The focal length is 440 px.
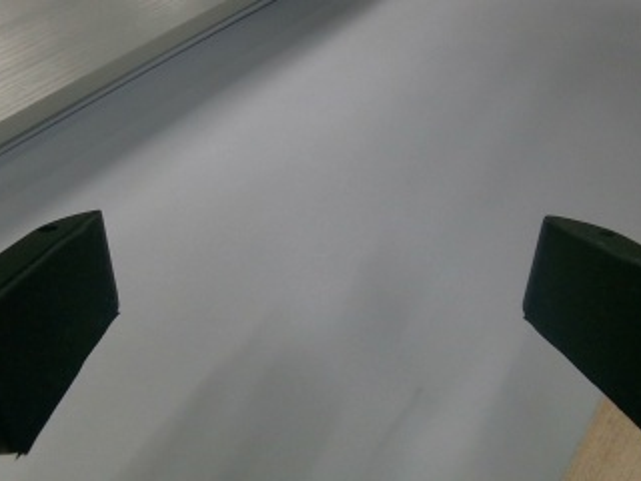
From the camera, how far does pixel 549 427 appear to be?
0.14 metres

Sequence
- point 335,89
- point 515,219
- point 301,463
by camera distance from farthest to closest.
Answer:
point 335,89
point 515,219
point 301,463

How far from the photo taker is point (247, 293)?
0.508ft

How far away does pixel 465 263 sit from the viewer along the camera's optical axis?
171mm

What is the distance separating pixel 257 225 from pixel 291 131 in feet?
0.18

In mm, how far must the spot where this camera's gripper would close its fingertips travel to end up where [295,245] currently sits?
58

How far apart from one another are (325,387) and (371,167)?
99 mm

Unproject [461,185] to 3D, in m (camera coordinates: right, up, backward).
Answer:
(0.061, 0.024, -0.193)

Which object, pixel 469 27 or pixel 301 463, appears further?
pixel 469 27

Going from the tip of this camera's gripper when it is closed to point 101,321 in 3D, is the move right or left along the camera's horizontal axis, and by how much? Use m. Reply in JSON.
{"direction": "left", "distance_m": 0.048}

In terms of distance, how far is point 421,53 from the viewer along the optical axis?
24.6cm

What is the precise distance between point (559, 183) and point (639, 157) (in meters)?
0.05

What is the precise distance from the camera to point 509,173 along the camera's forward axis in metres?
0.20

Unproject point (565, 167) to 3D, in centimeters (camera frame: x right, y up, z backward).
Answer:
(11.1, 3.3, -20.4)

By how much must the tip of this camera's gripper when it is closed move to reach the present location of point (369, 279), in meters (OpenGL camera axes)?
(0.016, -0.012, -0.051)

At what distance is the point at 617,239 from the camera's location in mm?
81

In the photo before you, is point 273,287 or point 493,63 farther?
point 493,63

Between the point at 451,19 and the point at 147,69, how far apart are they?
18.2cm

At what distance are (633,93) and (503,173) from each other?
0.345 ft

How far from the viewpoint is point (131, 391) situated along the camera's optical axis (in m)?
0.13

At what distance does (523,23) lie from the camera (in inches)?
10.74

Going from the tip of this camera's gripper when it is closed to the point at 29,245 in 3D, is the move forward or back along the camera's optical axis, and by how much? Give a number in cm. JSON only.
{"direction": "back", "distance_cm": 3.7}

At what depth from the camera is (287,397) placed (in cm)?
13.6

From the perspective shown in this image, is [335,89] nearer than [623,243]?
No

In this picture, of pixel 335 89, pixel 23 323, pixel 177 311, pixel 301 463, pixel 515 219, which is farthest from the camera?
pixel 335 89

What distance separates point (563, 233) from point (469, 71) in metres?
0.18

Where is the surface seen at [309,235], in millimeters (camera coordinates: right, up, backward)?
(-5, 2, -171)
